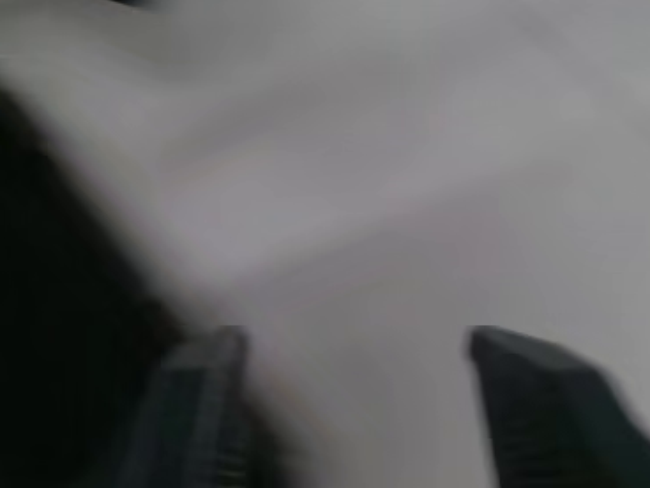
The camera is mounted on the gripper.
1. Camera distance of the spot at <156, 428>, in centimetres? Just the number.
6.8
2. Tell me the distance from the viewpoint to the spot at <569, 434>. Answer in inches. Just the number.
2.9
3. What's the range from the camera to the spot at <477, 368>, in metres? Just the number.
0.103
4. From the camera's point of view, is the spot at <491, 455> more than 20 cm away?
no
